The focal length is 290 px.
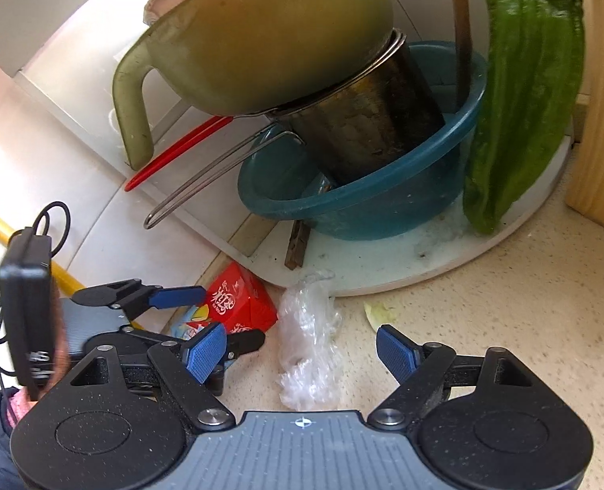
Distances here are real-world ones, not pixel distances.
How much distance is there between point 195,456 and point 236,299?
0.664ft

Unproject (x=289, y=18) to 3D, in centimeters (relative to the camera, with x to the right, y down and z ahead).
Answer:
(-0.6, -11.3, 11.6)

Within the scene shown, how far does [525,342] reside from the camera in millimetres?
119

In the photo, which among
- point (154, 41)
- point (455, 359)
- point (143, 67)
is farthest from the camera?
point (143, 67)

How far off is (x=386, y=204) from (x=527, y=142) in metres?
0.095

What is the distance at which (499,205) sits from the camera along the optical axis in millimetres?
139

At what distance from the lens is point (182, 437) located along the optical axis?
0.046 meters

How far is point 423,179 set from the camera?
0.541 ft

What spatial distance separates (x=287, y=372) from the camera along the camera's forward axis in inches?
7.02

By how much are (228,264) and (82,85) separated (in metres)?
0.238

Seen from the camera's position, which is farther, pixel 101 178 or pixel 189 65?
pixel 101 178

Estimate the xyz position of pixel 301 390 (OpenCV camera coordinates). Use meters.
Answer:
(0.000, 0.090, 0.169)

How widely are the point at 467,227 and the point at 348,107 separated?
0.357 ft

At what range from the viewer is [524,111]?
99 mm

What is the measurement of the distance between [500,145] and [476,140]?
1.3 cm

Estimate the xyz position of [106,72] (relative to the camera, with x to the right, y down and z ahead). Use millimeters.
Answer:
(-177, -161, 193)

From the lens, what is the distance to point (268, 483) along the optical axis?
0.036m

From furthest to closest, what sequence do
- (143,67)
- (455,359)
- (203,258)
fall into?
(203,258), (143,67), (455,359)

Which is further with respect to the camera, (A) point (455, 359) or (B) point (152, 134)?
(B) point (152, 134)

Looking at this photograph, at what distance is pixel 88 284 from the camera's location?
0.240 m

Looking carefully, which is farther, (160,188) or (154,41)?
(160,188)

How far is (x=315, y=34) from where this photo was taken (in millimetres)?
126

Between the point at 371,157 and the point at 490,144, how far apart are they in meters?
0.089
